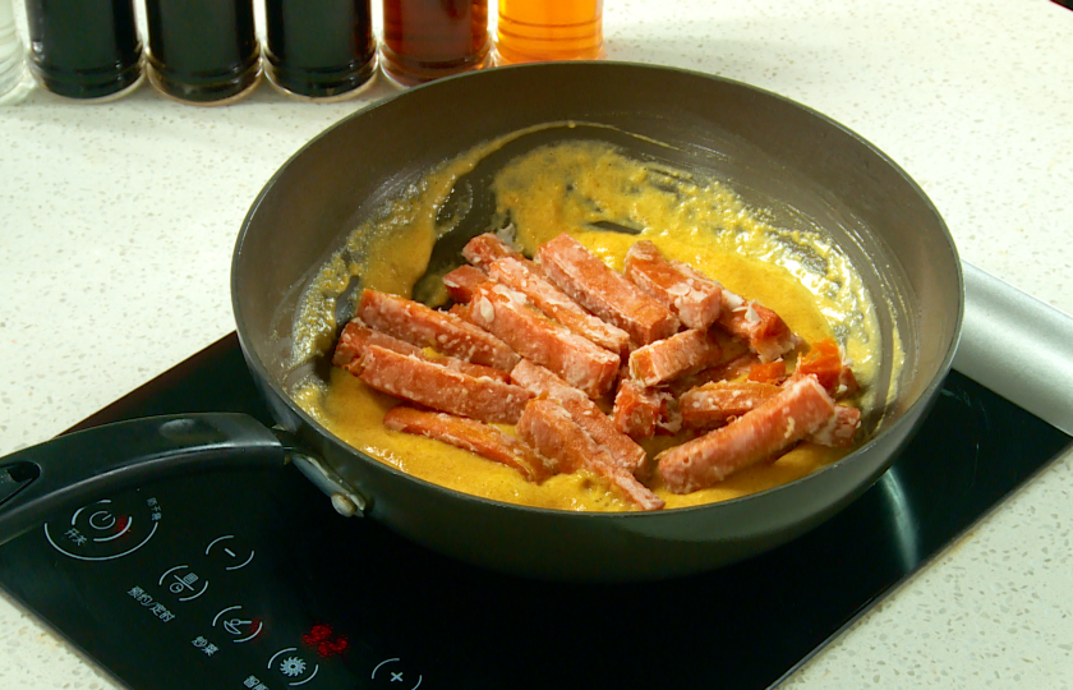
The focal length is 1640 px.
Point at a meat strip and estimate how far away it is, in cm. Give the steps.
Position in the image: (749, 437)
Edge pixels: (663, 481), (828, 395)
Size in pixels = √((828 − 663)² + (481 − 395)²) = 186 px
Physical size ≈ 7.5 cm
Distance from the camera = focal length × physical size / size in pixels = 1640 × 7.5 / 186 = 66.1 cm
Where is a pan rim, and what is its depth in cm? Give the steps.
Position in the image: (603, 515)
Edge pixels: (230, 285), (961, 316)
Size in pixels = √((961 − 230)² + (316 − 285)²) = 732 px
Physical size ≈ 26.7 cm
Distance from the camera = focal length × physical size / size in pixels = 1640 × 26.7 / 732 = 59.8 cm
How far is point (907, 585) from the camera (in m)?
0.641
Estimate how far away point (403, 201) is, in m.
0.784
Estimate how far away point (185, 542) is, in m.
0.639
